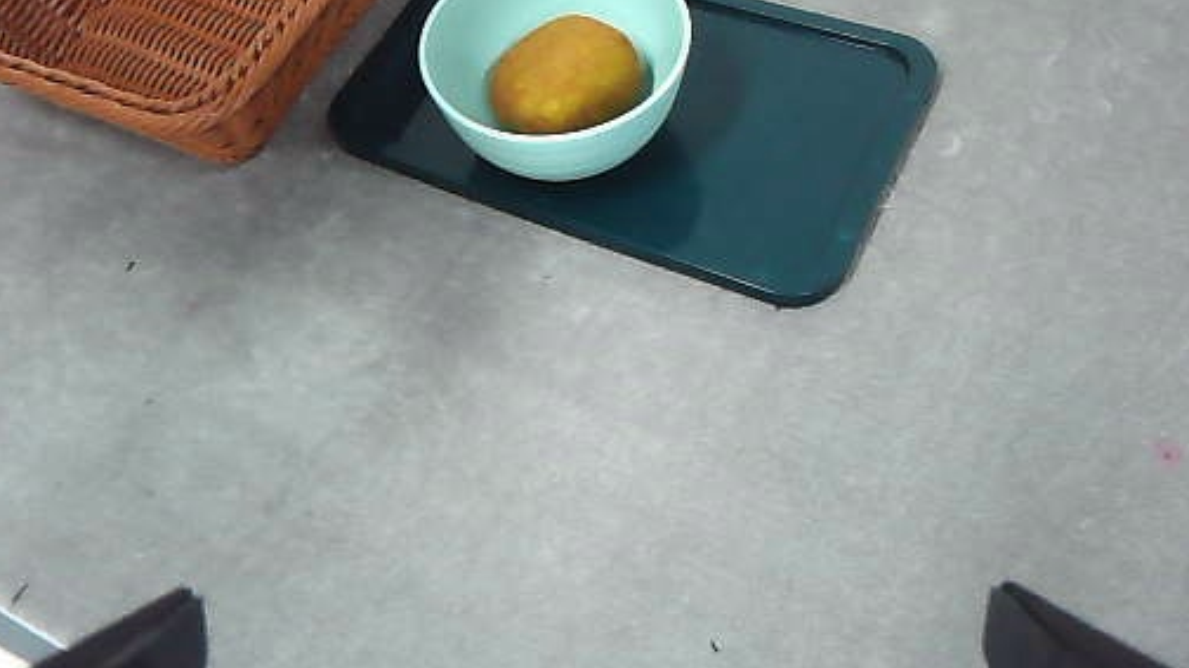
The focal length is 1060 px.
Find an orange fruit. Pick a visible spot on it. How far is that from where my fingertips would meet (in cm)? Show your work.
Where the fingertips would meet: at (603, 620), depth: about 12.3 cm
Orange fruit: at (569, 71), depth: about 47.2 cm
Forward = object depth - fingertip depth = 47.2 - 12.3 = 34.9 cm
Right of the fingertips: about -1.2 cm
Down from the fingertips: about -16.0 cm
Total distance = sqrt(forward^2 + right^2 + down^2) = sqrt(34.9^2 + (-1.2)^2 + (-16.0)^2) = 38.4 cm
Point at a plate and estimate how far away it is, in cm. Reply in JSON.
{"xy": [789, 145], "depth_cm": 49.7}
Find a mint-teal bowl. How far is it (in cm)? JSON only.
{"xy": [470, 1], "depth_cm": 49.2}
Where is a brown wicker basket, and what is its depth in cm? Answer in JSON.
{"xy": [130, 1], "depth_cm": 58.1}
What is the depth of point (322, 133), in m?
0.53
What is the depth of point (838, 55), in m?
0.52
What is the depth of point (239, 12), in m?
0.57
